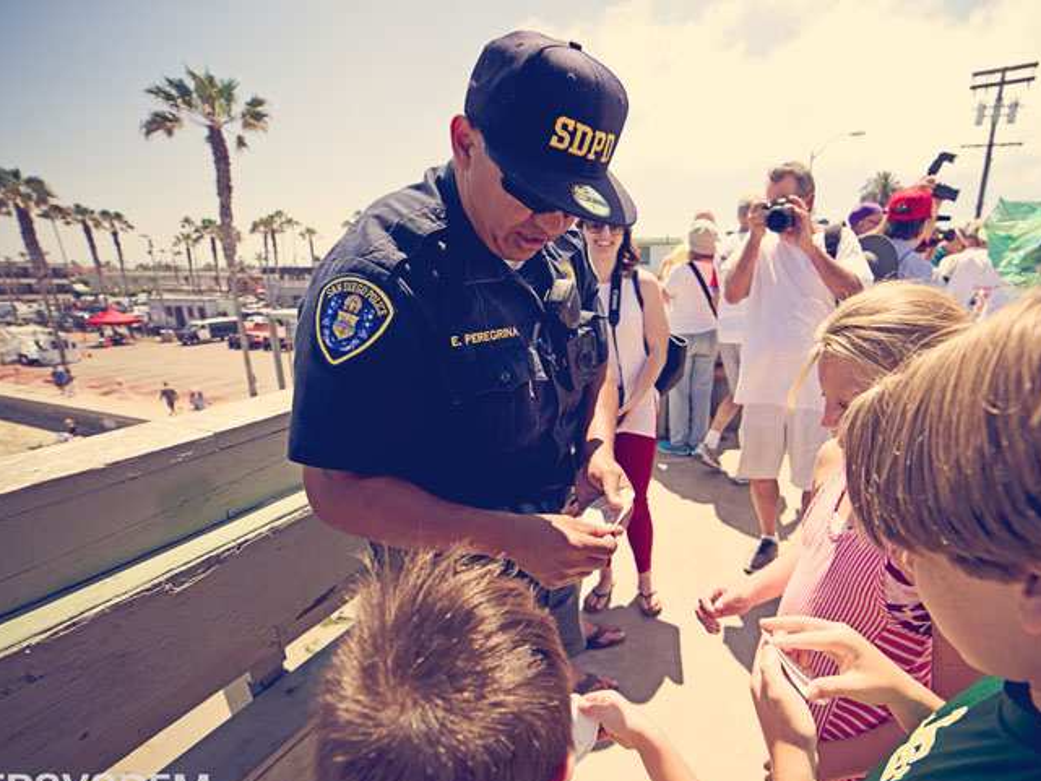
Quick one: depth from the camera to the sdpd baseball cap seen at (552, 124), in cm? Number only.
94.3
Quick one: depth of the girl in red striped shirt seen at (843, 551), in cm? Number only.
97.3
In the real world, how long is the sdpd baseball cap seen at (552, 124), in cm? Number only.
30.7
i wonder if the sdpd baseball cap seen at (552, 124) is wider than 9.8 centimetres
yes
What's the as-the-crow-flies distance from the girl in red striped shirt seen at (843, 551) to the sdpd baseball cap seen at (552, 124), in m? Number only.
0.737
